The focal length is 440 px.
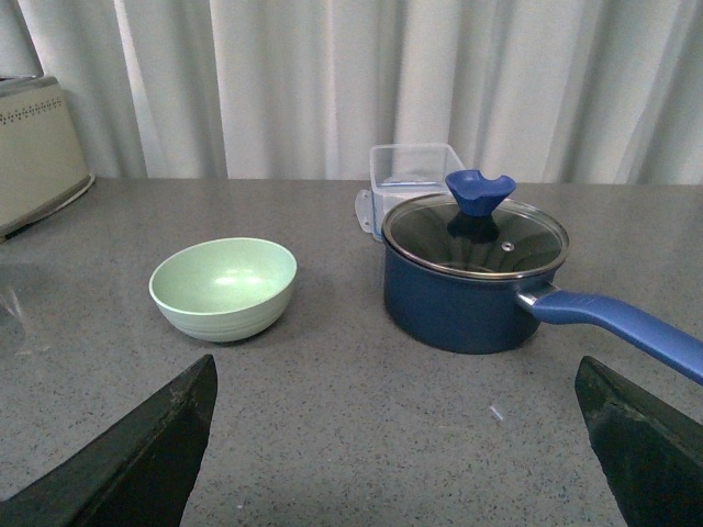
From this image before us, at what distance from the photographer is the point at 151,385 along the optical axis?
36.1 cm

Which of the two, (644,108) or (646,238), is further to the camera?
(644,108)

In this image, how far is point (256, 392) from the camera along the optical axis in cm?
35.6

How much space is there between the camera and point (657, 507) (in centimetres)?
7.7

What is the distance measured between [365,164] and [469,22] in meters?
0.270

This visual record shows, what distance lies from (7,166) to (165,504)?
686 millimetres

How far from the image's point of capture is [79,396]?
35.2cm

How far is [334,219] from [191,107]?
1.095ft

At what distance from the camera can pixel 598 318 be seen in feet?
0.964

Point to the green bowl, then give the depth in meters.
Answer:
(223, 289), 0.463 meters

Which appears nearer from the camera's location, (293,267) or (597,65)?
(293,267)

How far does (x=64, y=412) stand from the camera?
0.339 metres

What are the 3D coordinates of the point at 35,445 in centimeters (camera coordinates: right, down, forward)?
(-22.9, 12.8, 31.4)

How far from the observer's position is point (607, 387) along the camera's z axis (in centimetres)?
8.9

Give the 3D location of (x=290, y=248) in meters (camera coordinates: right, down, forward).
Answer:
(-0.079, -0.026, 0.564)

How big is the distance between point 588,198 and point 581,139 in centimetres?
13.7

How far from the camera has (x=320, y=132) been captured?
2.491 ft
